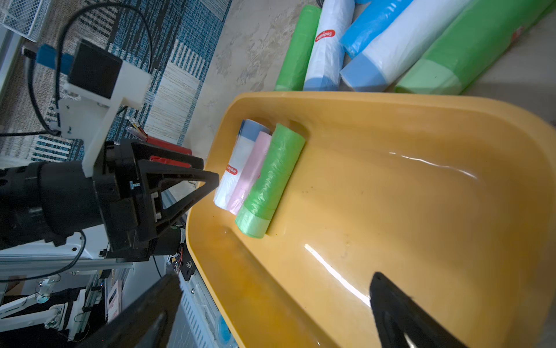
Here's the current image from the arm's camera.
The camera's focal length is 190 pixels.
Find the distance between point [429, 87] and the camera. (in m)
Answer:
0.16 m from the camera.
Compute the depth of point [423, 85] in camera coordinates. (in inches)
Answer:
Point [423, 85] sits about 7 in away.
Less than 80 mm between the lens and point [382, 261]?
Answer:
nope
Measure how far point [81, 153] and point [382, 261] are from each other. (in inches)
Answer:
31 in
